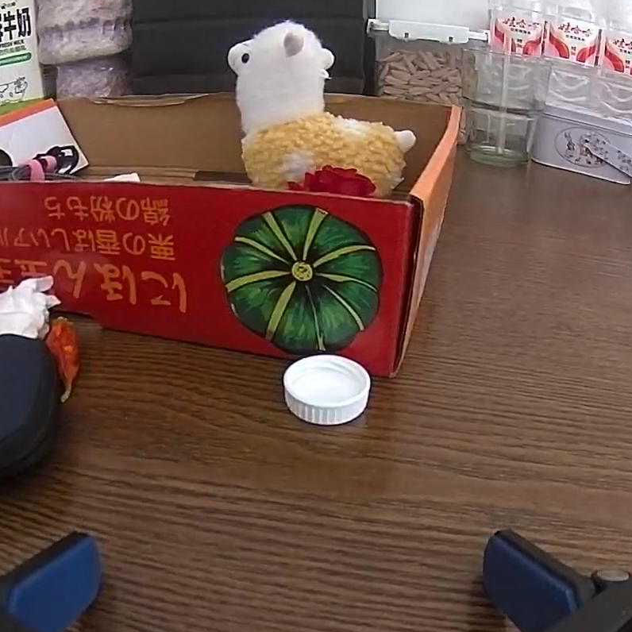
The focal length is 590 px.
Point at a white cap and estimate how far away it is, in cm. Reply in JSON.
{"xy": [325, 387], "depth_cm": 20.7}
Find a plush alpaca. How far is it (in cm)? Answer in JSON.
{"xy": [281, 65], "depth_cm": 32.0}
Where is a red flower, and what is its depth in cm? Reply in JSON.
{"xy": [329, 179], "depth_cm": 31.1}
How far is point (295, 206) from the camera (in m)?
0.19
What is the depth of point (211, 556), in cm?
16.2
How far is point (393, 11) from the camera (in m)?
0.56
